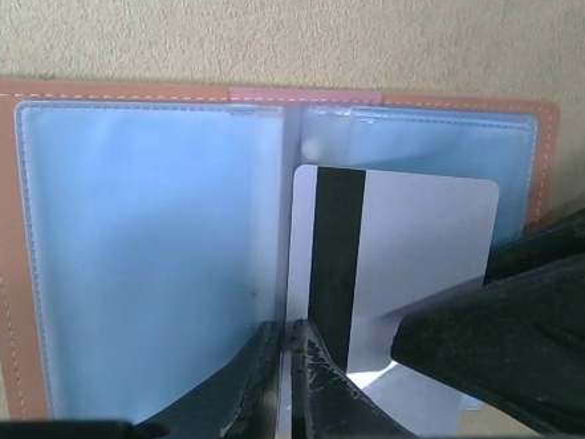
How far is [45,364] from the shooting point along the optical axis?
140 millimetres

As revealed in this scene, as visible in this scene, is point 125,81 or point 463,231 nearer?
point 125,81

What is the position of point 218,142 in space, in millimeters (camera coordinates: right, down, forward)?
(-19, -20, 136)

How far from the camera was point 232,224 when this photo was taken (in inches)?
5.55

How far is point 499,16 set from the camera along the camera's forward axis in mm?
146

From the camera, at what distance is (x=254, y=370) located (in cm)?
10.1

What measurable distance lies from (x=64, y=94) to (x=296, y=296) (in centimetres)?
7.8

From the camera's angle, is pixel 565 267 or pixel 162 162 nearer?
pixel 565 267

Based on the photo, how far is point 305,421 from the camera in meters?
0.075

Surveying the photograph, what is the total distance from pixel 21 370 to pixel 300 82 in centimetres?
10.7

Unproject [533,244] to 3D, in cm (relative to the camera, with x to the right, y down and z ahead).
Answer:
(6.6, 0.7, 13.8)

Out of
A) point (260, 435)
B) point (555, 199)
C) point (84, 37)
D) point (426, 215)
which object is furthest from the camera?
point (555, 199)

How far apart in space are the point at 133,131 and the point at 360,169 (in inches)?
2.39

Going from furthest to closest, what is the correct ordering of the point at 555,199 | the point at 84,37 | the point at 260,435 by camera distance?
the point at 555,199 > the point at 84,37 > the point at 260,435

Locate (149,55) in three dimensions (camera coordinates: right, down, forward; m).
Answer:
(-0.034, -0.039, 0.127)

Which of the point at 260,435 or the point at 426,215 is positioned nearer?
the point at 260,435

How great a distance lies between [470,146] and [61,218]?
0.378ft

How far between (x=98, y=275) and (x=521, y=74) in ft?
0.437

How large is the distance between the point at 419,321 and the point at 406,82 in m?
0.066

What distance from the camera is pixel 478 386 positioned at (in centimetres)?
12.2

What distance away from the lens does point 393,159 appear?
0.484ft

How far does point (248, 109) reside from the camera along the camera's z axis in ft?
0.446

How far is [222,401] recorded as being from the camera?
85 millimetres
